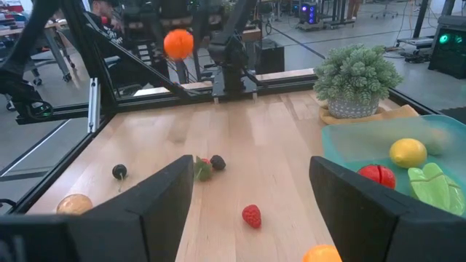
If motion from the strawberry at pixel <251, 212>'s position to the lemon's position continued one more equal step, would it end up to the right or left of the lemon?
right
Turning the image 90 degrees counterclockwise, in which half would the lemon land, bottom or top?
top
